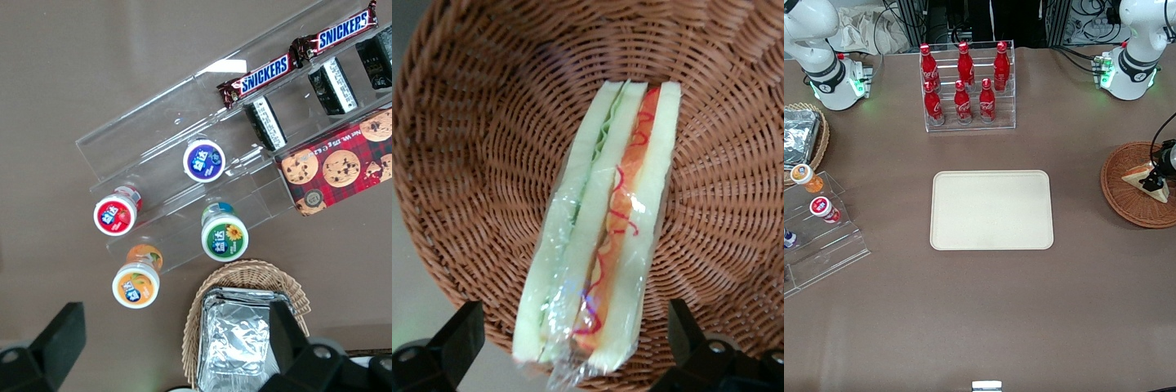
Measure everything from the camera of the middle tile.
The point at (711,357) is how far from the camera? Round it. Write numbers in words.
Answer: four inches
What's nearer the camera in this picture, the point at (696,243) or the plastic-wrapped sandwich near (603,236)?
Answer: the plastic-wrapped sandwich near (603,236)
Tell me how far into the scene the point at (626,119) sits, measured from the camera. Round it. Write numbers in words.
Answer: seven inches
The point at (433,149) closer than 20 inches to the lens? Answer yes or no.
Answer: yes
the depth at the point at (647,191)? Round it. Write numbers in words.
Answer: six inches
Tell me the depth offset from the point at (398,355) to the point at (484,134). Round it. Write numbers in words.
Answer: five inches
